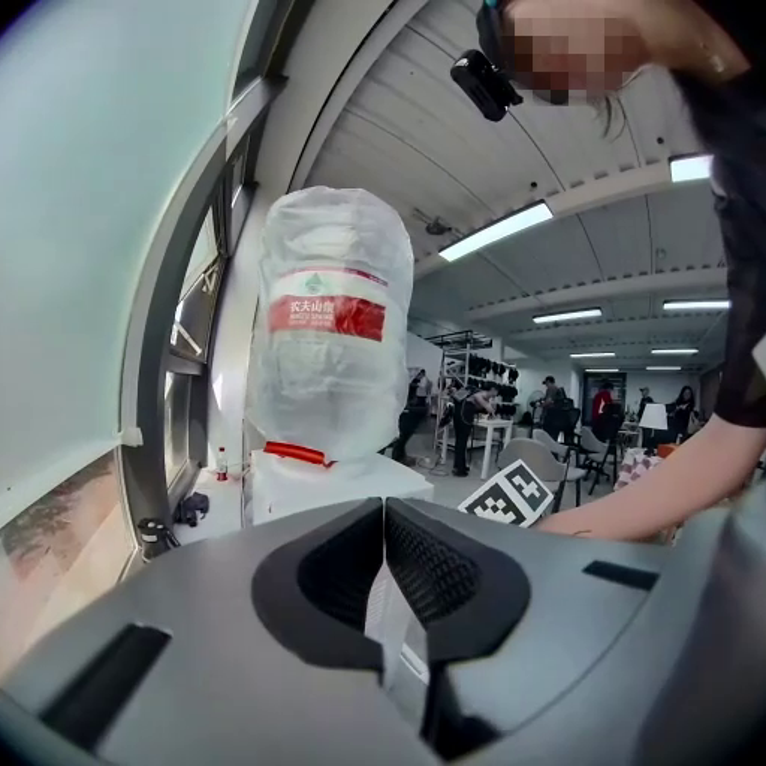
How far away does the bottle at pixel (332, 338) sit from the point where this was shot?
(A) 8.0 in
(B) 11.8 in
(B) 11.8 in

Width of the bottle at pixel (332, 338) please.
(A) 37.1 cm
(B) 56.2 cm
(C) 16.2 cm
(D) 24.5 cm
(D) 24.5 cm

